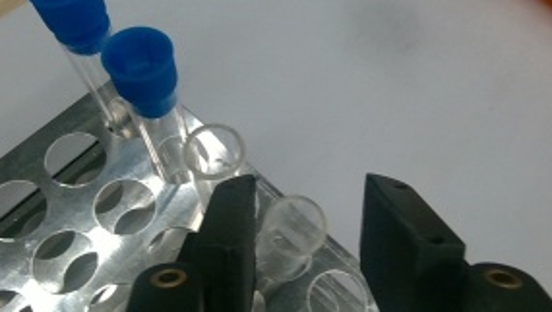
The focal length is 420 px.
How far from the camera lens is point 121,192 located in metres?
0.135

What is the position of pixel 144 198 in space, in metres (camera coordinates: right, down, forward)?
(-0.043, 0.014, 0.134)

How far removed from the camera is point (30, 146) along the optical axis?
5.37 inches

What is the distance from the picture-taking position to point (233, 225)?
0.079m

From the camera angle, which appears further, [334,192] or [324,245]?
[334,192]

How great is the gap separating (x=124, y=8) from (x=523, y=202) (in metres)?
0.261

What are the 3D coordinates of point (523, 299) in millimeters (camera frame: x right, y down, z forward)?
(38, 22, 64)

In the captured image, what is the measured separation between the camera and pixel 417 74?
269mm

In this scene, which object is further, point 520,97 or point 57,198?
point 520,97

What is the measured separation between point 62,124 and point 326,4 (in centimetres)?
19.5

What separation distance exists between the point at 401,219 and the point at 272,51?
0.195m

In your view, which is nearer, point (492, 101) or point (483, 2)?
point (492, 101)

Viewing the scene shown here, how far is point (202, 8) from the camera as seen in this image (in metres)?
0.263

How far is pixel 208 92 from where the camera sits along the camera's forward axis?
0.240m

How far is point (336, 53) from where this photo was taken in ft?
0.870

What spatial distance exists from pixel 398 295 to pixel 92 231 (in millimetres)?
93

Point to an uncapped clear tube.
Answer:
[287,235]

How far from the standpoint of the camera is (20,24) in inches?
9.40
